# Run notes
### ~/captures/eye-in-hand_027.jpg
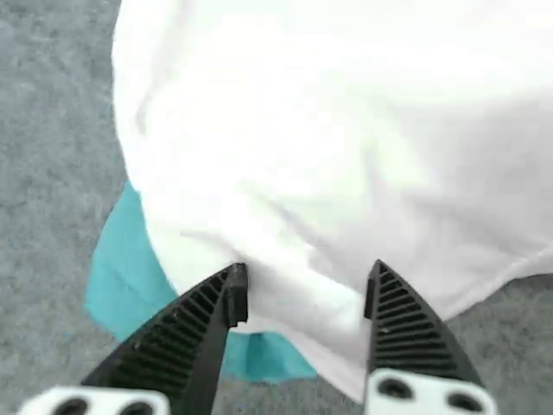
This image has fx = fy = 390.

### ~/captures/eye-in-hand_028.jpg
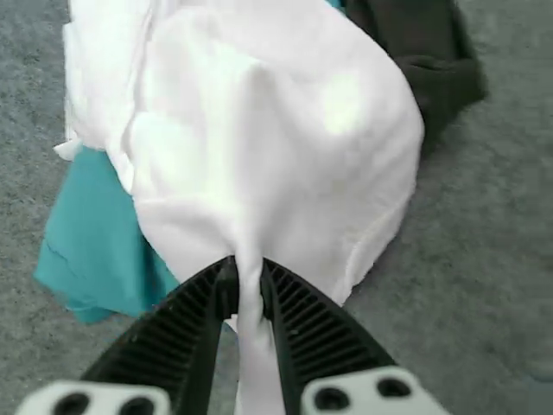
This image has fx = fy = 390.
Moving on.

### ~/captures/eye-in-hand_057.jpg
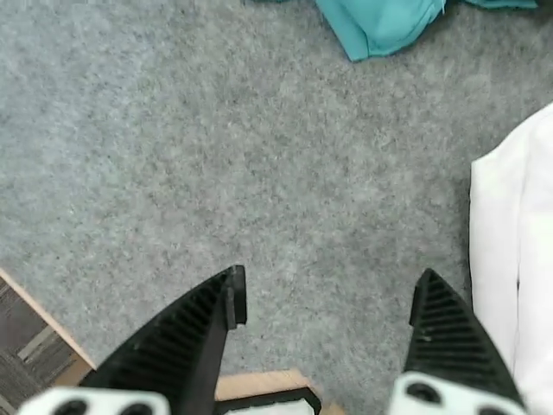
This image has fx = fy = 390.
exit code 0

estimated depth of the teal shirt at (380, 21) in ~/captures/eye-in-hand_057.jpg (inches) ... 7.2
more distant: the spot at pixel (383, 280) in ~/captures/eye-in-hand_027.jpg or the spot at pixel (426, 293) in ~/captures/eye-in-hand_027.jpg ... spot at pixel (426, 293) in ~/captures/eye-in-hand_027.jpg
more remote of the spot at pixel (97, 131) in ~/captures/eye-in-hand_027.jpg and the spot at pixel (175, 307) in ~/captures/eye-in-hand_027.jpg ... spot at pixel (97, 131) in ~/captures/eye-in-hand_027.jpg
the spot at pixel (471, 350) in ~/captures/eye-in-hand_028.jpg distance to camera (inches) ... 10.1
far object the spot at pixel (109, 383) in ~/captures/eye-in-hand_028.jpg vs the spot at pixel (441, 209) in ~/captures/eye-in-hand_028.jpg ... spot at pixel (441, 209) in ~/captures/eye-in-hand_028.jpg
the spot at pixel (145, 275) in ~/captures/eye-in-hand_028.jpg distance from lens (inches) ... 8.7
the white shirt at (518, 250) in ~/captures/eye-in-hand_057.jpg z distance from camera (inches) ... 7.7
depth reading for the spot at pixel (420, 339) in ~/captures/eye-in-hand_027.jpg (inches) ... 3.6
